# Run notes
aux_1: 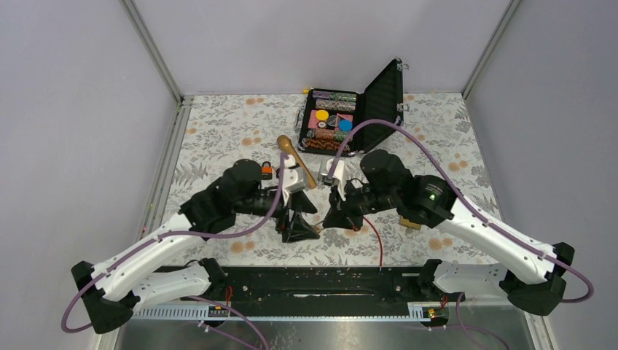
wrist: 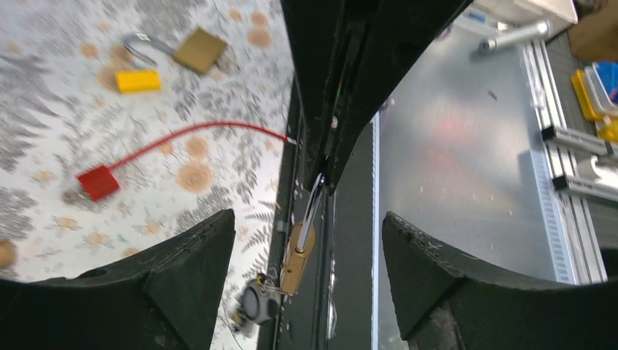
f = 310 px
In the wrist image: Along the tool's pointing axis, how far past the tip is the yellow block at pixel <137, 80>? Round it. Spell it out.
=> twenty-eight centimetres
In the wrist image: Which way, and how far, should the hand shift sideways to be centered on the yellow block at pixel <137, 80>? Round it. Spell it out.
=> left by twenty-three centimetres
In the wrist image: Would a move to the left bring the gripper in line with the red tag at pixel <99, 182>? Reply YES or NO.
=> YES
